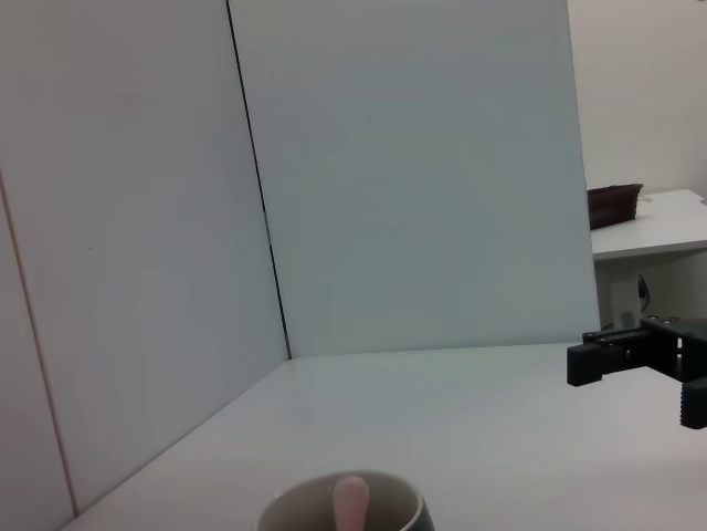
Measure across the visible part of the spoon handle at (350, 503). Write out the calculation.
True size ≈ 1.7 cm
Edge pixels: (334, 503), (368, 503)
Size in pixels = 368 - 334 = 34 px
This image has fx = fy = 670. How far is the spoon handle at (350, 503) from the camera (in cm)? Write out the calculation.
Depth = focal length · true size / size in pixels = 670 · 1.7 / 34 = 33.5 cm
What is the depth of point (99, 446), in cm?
57.6
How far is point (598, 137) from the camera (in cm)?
238.7
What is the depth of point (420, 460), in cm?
54.0
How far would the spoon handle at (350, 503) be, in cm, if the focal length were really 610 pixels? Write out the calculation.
Depth = focal length · true size / size in pixels = 610 · 1.7 / 34 = 30.5 cm
